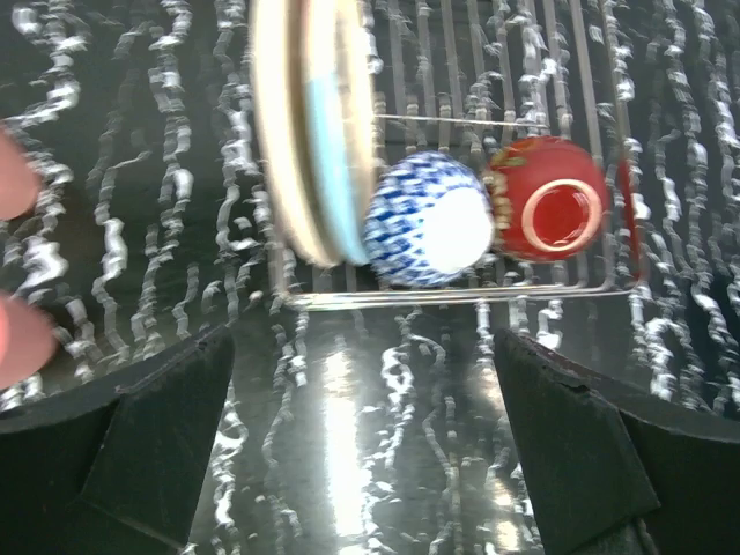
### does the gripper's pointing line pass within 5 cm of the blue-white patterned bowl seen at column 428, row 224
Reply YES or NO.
NO

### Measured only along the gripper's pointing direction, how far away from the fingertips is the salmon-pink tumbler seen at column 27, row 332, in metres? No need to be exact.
0.09 m

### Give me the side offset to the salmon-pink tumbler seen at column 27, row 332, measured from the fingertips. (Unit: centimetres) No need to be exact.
left: 24 cm

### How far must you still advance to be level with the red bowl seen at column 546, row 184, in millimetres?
208 mm

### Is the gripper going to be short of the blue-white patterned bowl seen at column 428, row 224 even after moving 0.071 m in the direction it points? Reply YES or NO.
YES

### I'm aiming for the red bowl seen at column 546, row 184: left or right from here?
right

